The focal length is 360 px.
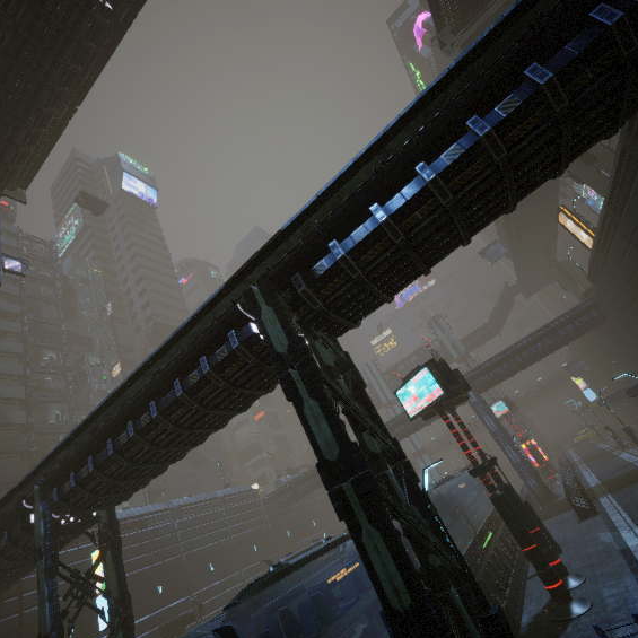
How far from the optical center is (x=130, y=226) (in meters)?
72.1

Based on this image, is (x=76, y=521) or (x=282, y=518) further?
(x=282, y=518)

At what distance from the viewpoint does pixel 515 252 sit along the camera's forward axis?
47.3 metres

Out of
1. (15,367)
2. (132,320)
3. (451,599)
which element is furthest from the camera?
(132,320)

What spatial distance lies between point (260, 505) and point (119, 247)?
5742cm

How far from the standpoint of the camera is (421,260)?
10096 mm

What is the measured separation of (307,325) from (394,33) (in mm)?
94216

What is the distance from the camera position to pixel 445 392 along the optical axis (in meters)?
14.7

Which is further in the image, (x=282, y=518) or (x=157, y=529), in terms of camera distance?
(x=282, y=518)

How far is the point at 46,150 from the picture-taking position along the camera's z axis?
836 inches

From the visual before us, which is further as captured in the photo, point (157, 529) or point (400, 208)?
point (157, 529)

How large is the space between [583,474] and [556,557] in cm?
2629

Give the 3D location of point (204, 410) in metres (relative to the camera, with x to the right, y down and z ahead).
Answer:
(-3.75, 3.01, 11.53)

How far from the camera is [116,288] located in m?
66.3

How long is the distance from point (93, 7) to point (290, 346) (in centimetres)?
1855

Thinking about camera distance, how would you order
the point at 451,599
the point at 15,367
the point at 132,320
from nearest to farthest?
the point at 451,599, the point at 15,367, the point at 132,320

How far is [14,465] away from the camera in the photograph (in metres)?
33.3

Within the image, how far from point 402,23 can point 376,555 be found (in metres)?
95.3

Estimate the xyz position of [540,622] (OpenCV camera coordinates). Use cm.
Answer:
(752, 1039, 1220)

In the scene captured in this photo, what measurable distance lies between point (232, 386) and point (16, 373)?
136 feet

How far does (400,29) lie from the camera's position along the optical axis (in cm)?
7667

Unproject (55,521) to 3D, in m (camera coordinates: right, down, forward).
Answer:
(-11.52, 8.85, 14.94)

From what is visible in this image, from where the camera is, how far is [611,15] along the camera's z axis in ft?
23.8
